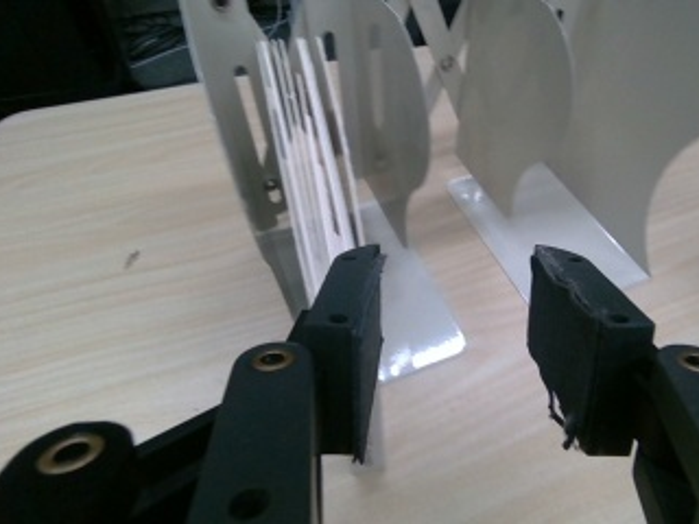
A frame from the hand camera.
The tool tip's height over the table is 147 millimetres.
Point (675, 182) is 0 millimetres above the table.
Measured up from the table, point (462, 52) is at 94 millimetres.
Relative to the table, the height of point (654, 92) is 101 millimetres.
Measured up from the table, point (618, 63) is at 103 millimetres.
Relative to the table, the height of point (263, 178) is 44 millimetres.
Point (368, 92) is 90 millimetres above the table.
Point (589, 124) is 57 millimetres above the table.
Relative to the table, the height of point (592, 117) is 63 millimetres.
